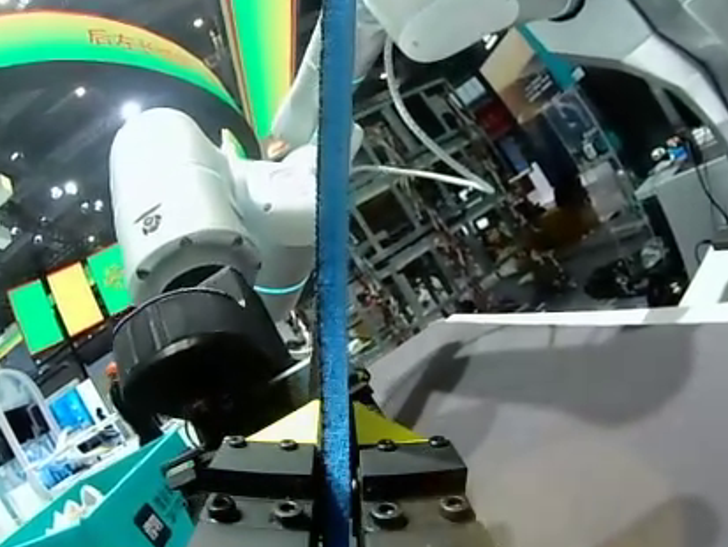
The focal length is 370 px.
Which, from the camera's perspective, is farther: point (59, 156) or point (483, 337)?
point (59, 156)

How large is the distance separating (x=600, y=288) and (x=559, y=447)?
2.29 metres

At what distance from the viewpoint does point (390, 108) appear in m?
2.41

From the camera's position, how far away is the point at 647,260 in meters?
1.67

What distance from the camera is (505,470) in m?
0.28

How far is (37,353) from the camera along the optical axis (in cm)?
458.6

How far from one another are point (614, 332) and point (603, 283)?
212.4 cm

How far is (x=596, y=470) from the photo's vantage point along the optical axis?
0.673 ft

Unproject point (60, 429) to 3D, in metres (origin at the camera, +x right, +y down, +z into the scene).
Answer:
(-4.580, 2.403, 3.895)

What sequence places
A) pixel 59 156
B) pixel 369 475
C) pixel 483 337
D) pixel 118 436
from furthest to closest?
1. pixel 118 436
2. pixel 59 156
3. pixel 483 337
4. pixel 369 475

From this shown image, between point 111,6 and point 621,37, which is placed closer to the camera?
point 621,37

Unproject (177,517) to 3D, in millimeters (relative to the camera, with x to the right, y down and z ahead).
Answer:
(-261, 348, 397)

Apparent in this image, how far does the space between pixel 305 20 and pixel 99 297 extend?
5845 millimetres

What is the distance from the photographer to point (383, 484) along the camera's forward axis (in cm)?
7.2

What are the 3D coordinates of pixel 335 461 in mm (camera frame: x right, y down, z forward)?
(-7, 46, 82)

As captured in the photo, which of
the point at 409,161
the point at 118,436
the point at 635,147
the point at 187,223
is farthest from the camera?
the point at 118,436

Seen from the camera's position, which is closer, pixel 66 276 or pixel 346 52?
pixel 346 52

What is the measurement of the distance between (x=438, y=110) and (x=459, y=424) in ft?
8.21

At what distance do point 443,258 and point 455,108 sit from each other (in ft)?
3.65

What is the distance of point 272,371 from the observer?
17.8 centimetres

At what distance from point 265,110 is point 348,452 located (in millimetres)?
6147

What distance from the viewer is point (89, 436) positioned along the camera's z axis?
12.626ft

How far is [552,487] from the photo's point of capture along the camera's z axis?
21.9cm
